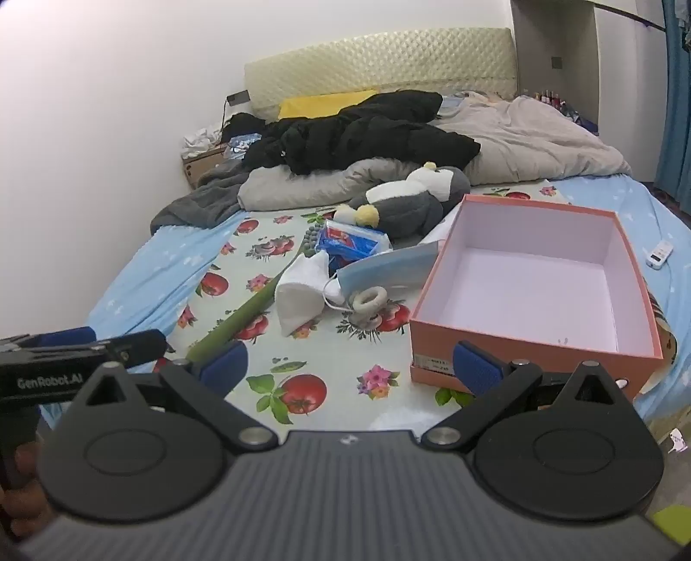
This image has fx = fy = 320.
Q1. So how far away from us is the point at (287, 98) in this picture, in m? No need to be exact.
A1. 1.91 m

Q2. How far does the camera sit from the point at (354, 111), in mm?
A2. 1028 mm

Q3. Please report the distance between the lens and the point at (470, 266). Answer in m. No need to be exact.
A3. 0.58 m

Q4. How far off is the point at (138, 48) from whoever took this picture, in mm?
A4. 1265 mm

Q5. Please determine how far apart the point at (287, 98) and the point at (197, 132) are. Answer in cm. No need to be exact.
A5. 64 cm

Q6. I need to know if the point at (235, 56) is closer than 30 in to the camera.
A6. no

